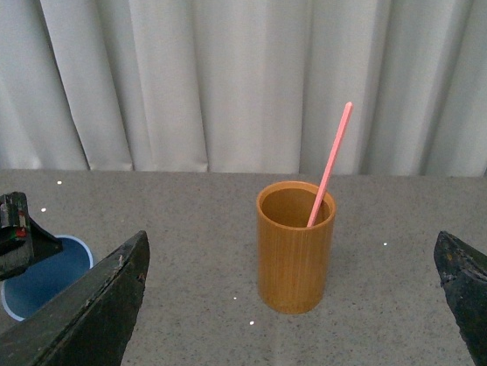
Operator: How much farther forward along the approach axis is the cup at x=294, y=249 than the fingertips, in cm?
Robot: About 18 cm, forward only.
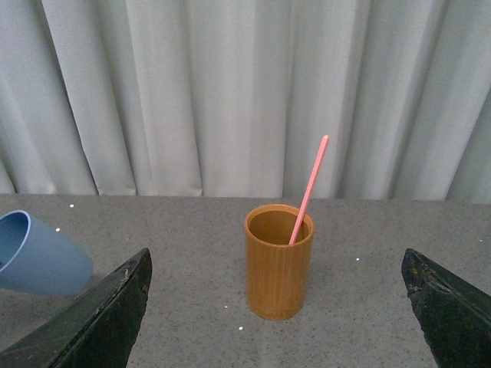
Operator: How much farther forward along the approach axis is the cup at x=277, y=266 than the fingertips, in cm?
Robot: About 18 cm, forward only.
